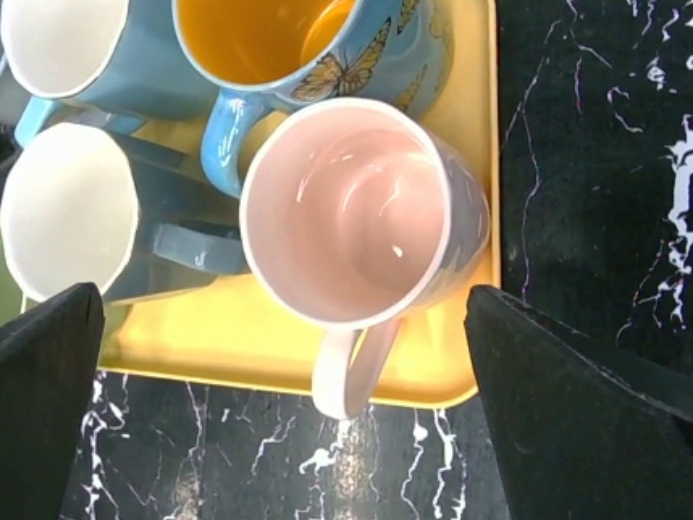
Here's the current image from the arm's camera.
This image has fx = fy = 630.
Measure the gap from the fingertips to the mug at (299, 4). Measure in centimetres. roughly 20.9cm
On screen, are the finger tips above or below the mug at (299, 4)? below
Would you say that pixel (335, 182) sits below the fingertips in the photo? no
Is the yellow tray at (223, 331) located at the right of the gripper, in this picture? no
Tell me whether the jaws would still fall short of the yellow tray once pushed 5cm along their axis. yes
